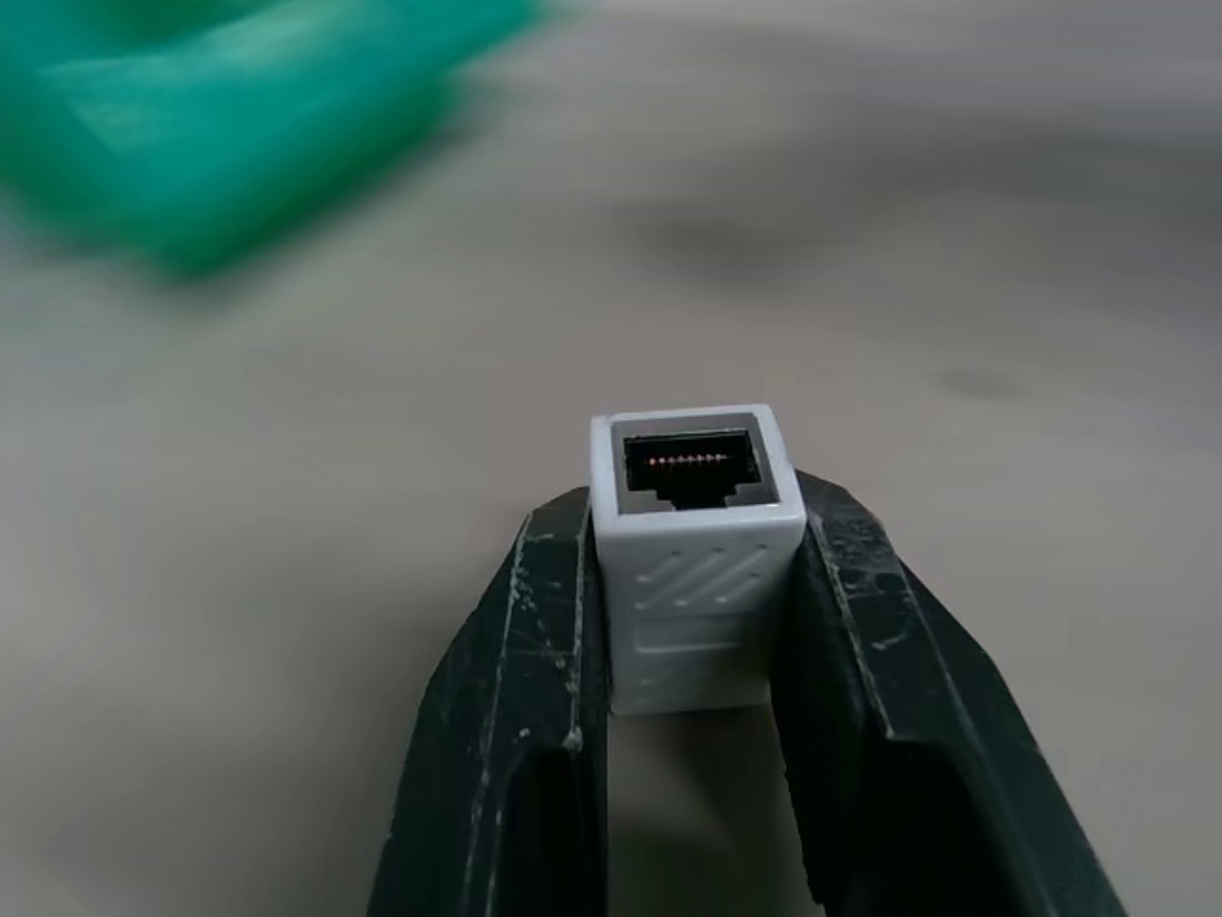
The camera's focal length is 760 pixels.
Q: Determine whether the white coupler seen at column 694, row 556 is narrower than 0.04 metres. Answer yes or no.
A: Yes.
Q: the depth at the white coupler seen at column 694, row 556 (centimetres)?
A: 7.3 centimetres.
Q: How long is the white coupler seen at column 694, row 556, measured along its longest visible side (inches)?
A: 1.4 inches.
